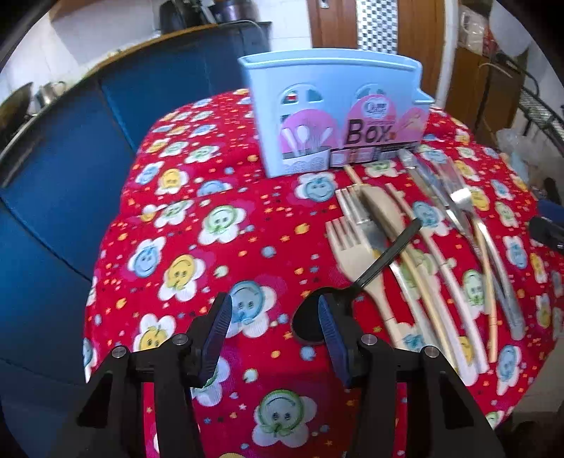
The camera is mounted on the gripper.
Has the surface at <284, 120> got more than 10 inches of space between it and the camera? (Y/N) N
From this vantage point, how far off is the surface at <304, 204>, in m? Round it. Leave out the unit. 0.17
